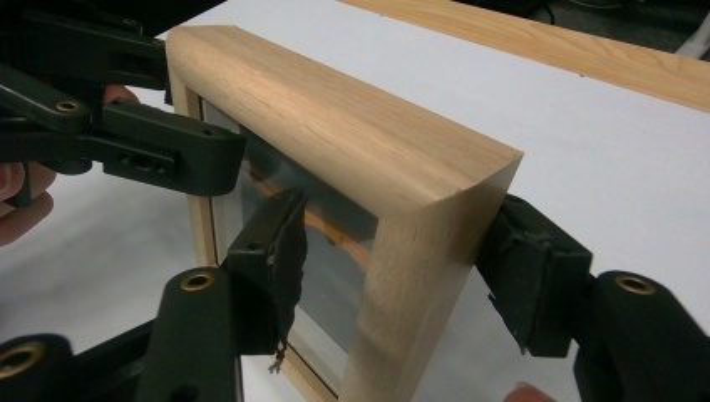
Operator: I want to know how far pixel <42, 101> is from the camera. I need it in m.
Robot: ~0.098m
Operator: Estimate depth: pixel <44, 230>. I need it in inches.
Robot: ~9.6in
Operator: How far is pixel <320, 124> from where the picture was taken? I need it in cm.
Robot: ~7.6cm
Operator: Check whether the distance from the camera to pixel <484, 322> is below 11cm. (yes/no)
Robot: no
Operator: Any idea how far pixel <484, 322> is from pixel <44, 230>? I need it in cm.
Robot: ~28.1cm
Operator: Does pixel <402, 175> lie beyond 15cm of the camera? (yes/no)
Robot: no
